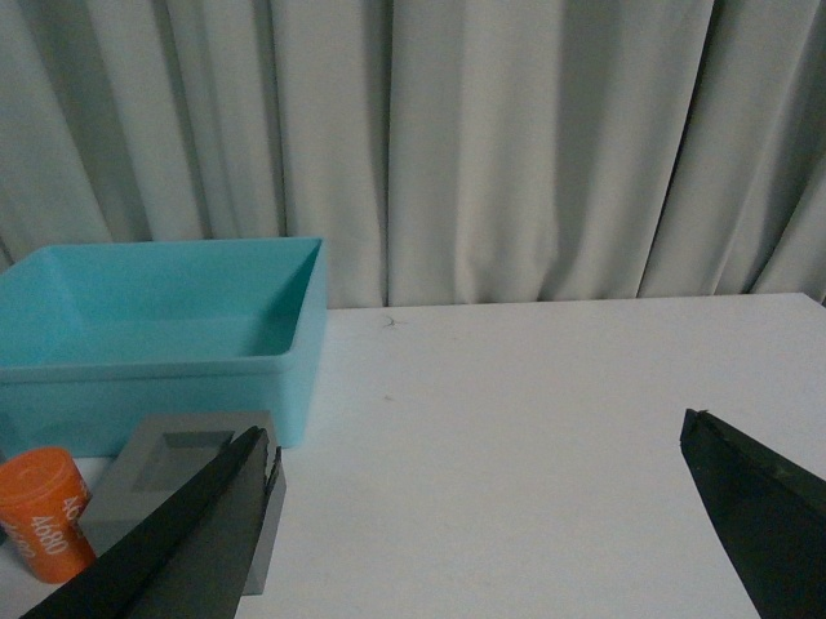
Q1. What left/right and up/down correction puts the square-recess cube at (169, 479) dead ahead of the jaws? Give it in inches. Round it. Use a full sentence.
A1. In the wrist camera view, aligning the jaws with the square-recess cube at (169, 479) takes a move of 7 inches left and 8 inches down.

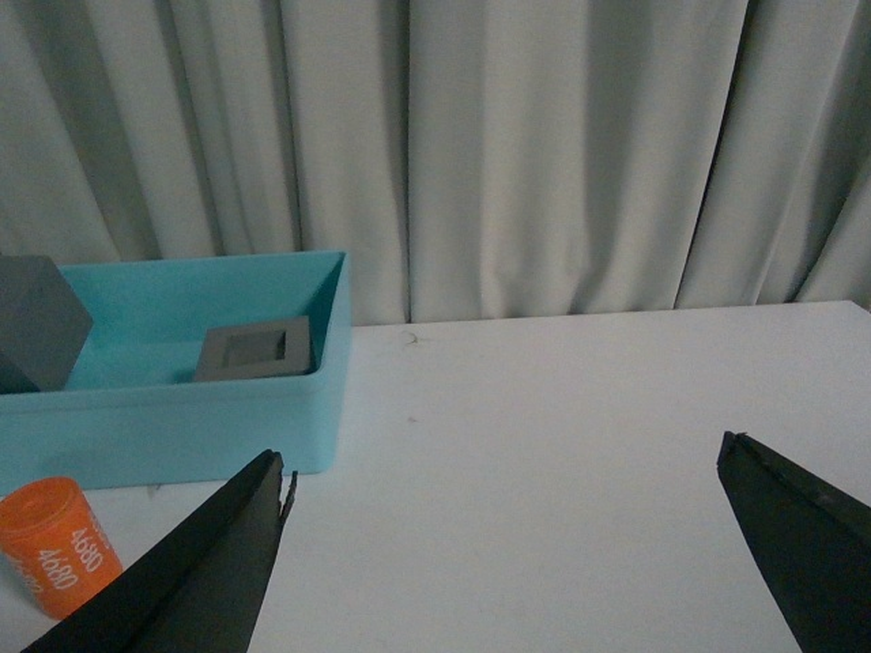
Q2. What left/right and up/down correction puts the cylinder at (53, 546) dead ahead of the jaws? Give it in inches. Round it. Use a full sentence.
A2. In the wrist camera view, aligning the jaws with the cylinder at (53, 546) takes a move of 9 inches left and 8 inches down.

